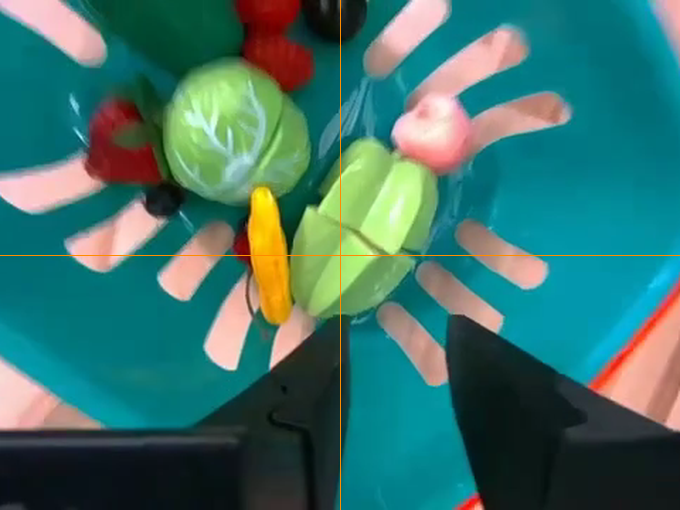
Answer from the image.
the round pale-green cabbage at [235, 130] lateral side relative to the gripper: left
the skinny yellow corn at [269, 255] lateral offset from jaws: left: 4cm
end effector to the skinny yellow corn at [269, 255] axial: 6cm
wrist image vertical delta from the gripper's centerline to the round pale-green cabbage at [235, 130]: up: 4cm
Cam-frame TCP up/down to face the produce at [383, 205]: up
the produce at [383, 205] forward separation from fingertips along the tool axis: 6cm
